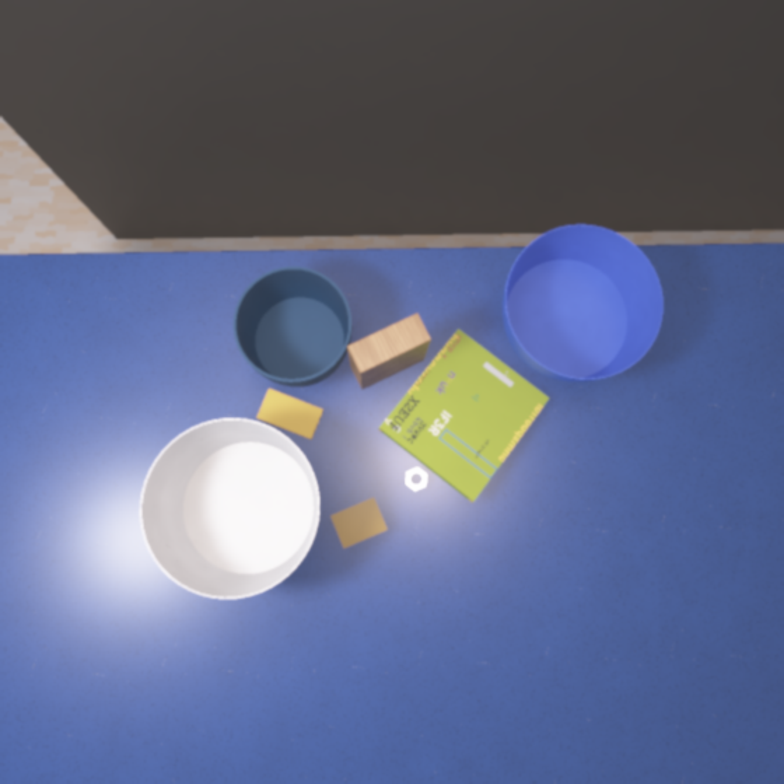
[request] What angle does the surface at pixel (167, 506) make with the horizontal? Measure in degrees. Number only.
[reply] 83
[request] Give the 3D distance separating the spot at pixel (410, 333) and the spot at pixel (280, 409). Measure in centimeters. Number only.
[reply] 21.7
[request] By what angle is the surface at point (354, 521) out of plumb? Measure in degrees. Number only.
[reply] 90
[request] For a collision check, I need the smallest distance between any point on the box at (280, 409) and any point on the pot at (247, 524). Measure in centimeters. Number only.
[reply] 2.5
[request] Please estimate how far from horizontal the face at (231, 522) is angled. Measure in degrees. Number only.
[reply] 0
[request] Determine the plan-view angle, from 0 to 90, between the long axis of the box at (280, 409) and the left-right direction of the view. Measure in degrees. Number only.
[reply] 21
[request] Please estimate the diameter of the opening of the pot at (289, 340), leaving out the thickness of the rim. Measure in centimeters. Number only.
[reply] 13.5
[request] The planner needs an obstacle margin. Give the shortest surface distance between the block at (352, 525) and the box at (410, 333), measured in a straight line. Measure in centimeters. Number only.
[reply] 14.1
